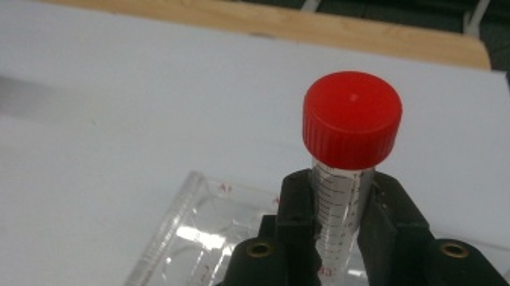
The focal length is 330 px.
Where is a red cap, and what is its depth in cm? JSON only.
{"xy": [351, 102], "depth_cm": 6.3}
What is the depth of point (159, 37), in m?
0.325
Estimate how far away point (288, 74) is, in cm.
29.7
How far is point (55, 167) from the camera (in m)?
0.230
